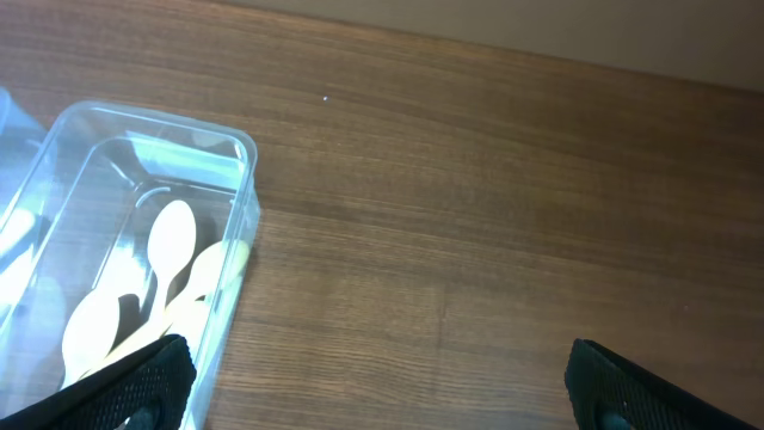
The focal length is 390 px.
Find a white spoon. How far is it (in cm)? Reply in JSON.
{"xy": [173, 228], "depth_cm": 31.5}
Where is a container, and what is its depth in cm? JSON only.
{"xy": [145, 159], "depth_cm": 31.5}
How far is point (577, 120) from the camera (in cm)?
43.8
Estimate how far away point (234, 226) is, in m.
0.249
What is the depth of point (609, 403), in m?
0.078
